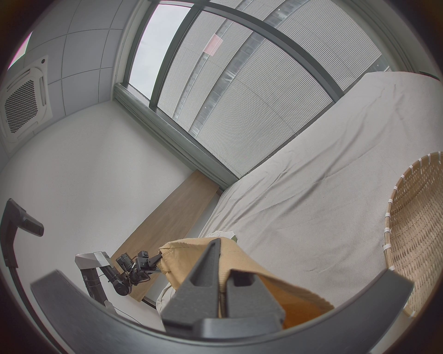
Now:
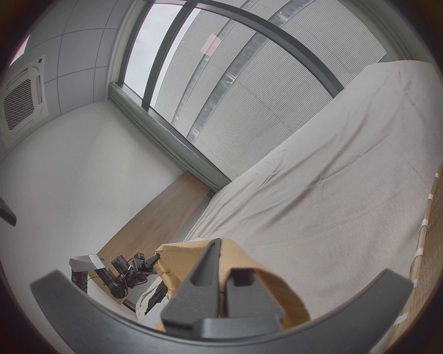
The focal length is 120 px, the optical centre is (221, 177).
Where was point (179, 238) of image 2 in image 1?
[193, 234]
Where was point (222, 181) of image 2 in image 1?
[230, 178]
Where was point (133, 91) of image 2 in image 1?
[139, 92]
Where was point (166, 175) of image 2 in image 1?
[177, 175]
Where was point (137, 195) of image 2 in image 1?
[150, 194]
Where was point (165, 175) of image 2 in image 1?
[176, 174]
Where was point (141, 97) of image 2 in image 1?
[148, 98]
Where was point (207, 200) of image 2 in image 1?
[216, 197]
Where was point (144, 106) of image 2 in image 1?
[152, 107]
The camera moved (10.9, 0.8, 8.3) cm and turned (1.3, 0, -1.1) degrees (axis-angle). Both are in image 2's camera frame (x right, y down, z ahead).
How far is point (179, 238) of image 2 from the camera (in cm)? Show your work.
Same point in image 1: (193, 234)
Lens distortion: too large to triangulate
Estimated depth: about 105.0 cm
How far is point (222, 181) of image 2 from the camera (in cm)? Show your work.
Same point in image 1: (230, 178)
Lens distortion: small
Without the rotation = (230, 178) rotated by (-1.3, 0, 1.1) degrees = (230, 181)
Parallax in x = 230 - 222 = 8 px, too small to triangulate
Estimated depth: about 140.7 cm
